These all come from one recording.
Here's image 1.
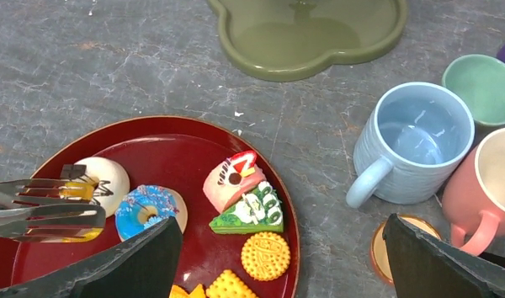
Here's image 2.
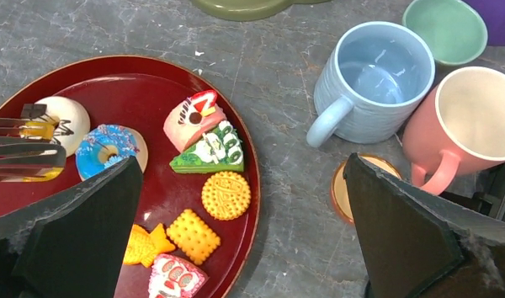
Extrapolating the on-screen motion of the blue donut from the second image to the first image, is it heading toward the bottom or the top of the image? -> the bottom
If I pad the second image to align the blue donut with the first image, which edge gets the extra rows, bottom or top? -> top
